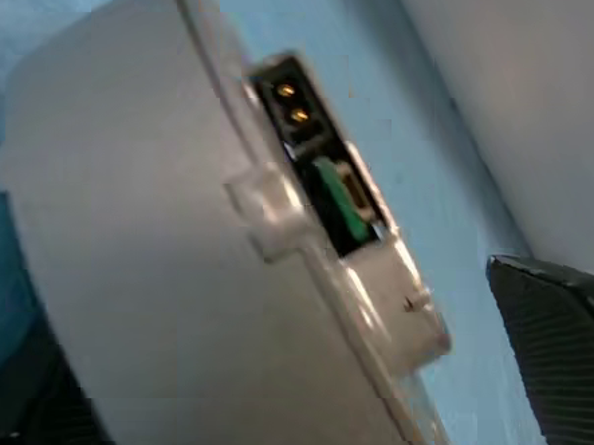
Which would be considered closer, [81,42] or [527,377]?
[81,42]

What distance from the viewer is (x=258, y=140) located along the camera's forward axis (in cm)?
6.5

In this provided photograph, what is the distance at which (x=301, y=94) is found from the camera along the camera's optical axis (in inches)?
3.08

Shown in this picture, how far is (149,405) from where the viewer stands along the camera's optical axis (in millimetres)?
63

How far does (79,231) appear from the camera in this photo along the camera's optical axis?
6.3 centimetres

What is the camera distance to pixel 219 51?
0.229ft

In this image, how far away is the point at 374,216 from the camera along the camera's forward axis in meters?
0.076

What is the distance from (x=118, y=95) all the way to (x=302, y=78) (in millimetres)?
27

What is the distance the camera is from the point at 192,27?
0.070 metres

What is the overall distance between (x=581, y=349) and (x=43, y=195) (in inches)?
2.99

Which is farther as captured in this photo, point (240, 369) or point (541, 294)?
point (541, 294)

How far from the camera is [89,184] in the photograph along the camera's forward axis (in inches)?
2.50

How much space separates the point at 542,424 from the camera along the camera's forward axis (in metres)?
0.091

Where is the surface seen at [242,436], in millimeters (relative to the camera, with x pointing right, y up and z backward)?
(-7, -26, -64)

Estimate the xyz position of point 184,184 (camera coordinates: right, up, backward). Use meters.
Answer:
(-0.014, 0.005, -0.063)

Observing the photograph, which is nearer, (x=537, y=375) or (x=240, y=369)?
(x=240, y=369)

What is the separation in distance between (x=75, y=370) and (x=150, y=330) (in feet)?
0.036

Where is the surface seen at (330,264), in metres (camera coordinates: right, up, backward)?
(0.004, -0.005, -0.065)

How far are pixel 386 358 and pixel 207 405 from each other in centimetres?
2.3
